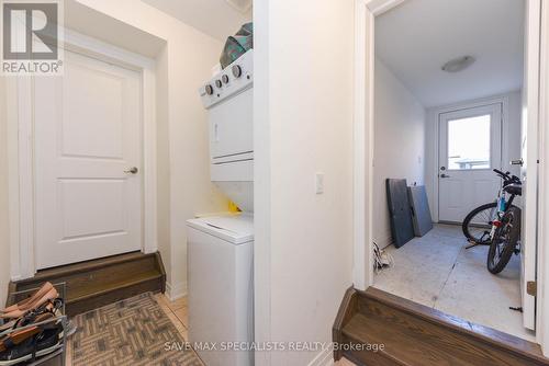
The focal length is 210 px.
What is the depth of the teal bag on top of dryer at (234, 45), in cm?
123.4
